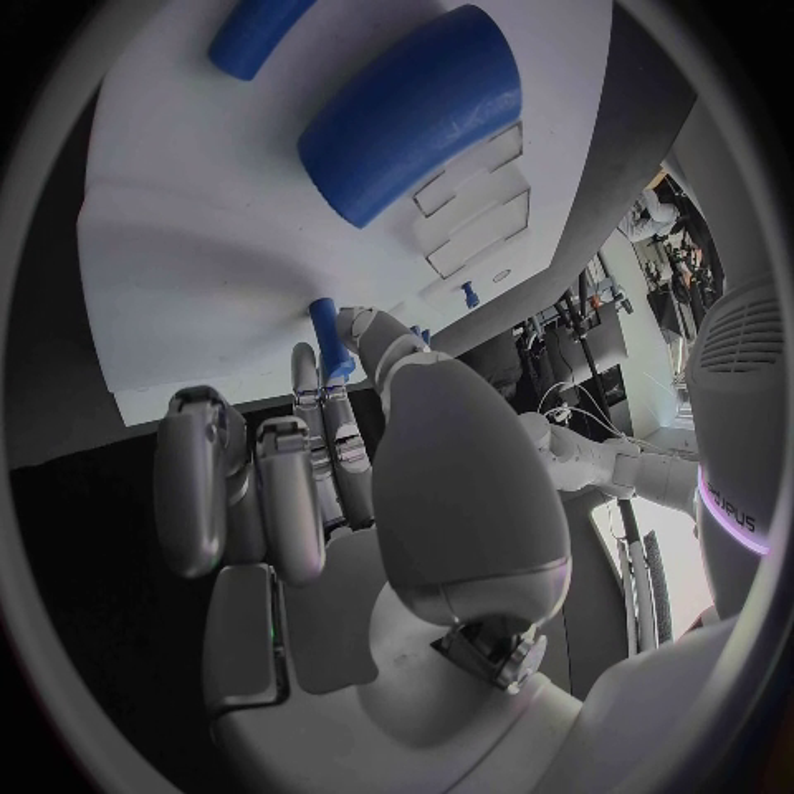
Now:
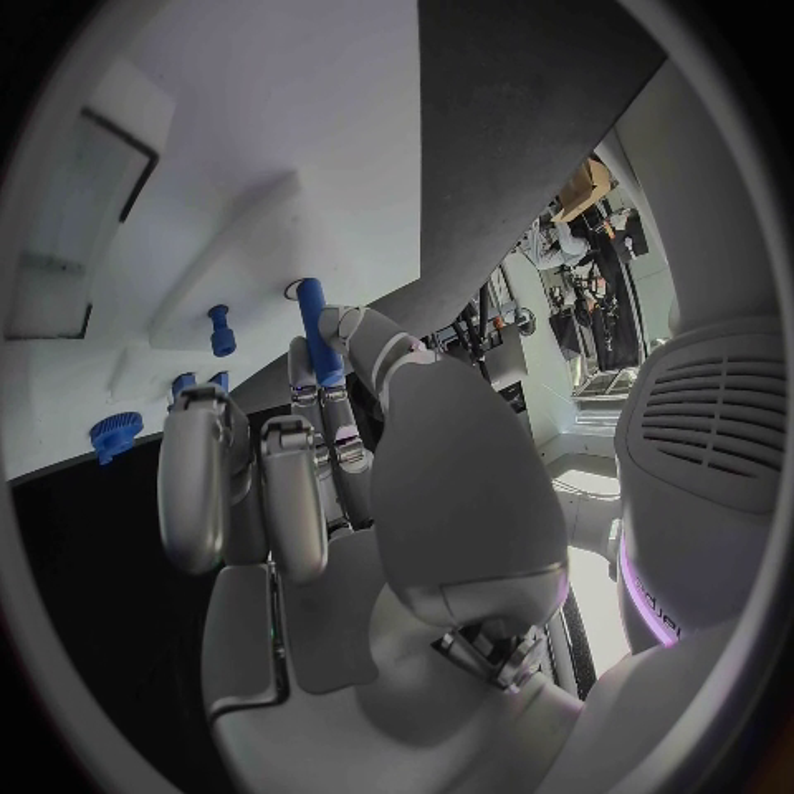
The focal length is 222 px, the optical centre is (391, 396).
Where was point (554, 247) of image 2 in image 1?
[644, 216]
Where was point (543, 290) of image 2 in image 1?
[638, 265]
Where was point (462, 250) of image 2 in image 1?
[574, 246]
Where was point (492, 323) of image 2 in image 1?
[589, 302]
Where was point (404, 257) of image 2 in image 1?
[545, 255]
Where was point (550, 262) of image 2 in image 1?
[641, 233]
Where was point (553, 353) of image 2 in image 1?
[653, 334]
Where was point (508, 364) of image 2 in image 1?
[607, 345]
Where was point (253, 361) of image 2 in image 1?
[440, 324]
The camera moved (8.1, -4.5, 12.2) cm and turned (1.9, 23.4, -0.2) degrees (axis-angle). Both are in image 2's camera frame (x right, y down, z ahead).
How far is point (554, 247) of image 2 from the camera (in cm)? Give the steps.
In image 1: (644, 216)
Lens distortion: too large to triangulate
Depth ≈ 193.5 cm
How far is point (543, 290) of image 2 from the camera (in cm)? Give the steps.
In image 1: (638, 265)
Lens distortion: too large to triangulate
Depth ≈ 258.7 cm
